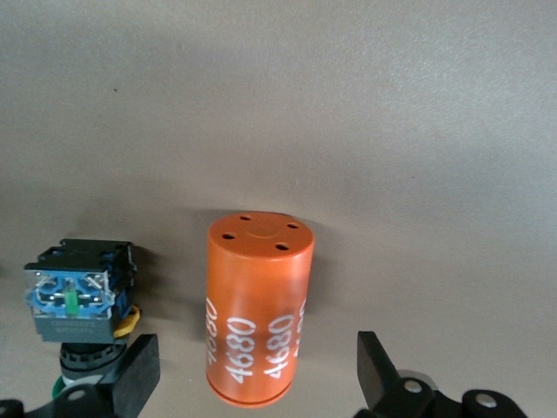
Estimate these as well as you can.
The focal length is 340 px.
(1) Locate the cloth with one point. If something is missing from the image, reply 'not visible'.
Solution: not visible
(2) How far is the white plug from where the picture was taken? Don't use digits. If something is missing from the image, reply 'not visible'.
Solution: not visible
